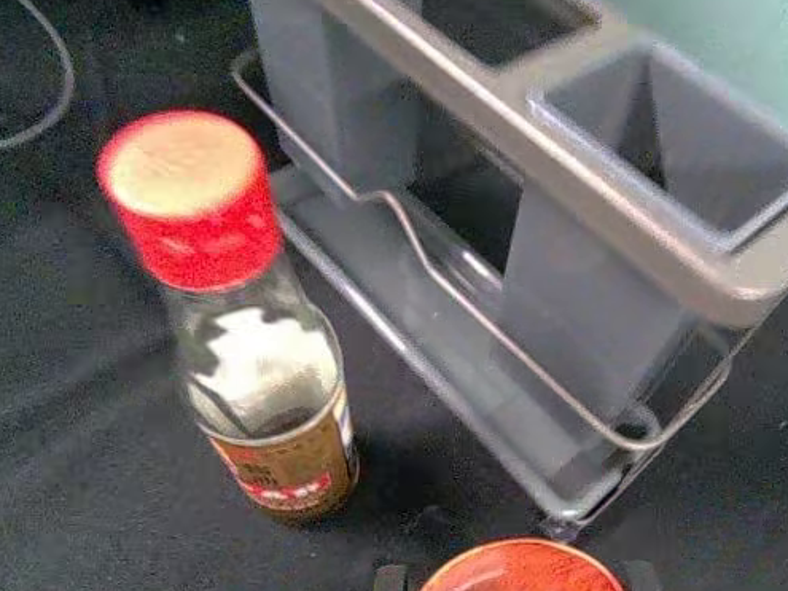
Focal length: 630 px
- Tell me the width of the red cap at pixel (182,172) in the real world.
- 3cm, roughly.
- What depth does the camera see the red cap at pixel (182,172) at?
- The red cap at pixel (182,172) sits about 12cm away.
